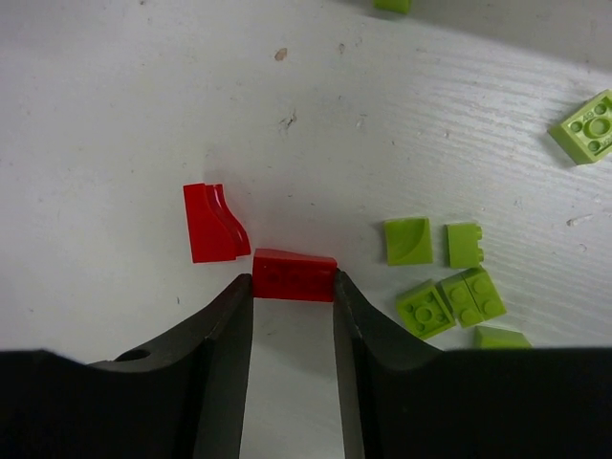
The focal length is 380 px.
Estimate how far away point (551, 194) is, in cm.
13.0
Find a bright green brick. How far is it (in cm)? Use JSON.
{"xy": [408, 234], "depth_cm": 13.5}
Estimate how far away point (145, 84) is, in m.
0.168
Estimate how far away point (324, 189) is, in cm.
15.1
